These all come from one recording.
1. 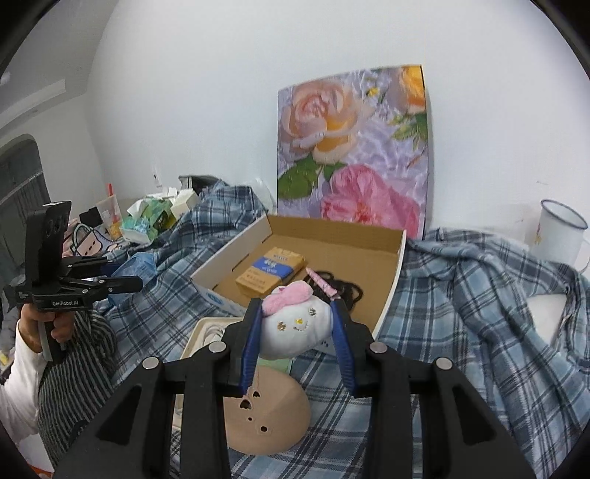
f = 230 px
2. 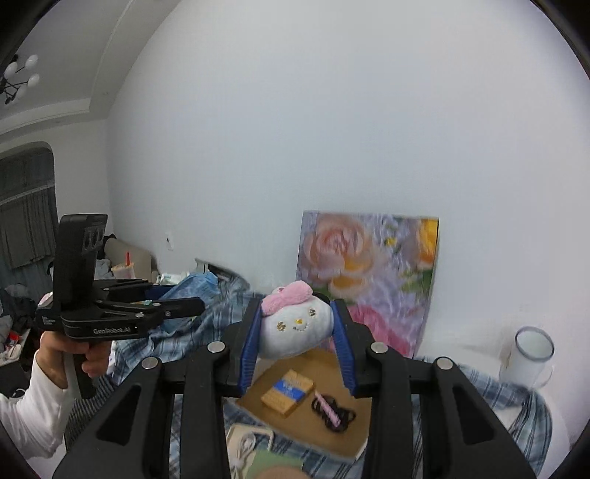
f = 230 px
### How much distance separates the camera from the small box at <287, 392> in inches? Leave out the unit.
12.9

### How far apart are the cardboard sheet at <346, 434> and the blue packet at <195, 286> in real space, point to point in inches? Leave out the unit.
12.0

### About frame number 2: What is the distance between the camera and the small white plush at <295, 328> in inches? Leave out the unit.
4.0

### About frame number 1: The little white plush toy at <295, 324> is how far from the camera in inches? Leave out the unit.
4.1

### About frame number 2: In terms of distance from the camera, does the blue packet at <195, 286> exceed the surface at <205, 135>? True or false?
false

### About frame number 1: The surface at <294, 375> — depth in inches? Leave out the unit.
7.2

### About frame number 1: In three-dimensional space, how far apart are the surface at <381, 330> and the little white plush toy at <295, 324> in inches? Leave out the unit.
5.7

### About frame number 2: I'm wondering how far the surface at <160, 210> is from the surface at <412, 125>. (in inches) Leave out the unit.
46.8

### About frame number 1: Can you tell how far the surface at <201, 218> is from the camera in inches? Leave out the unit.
18.0

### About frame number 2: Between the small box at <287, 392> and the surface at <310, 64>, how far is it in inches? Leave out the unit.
28.6

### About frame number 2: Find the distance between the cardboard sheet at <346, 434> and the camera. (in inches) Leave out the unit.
9.7

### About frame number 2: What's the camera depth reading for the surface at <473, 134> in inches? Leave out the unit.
11.5

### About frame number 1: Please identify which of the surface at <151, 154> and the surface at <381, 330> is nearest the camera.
surface at <381, 330>

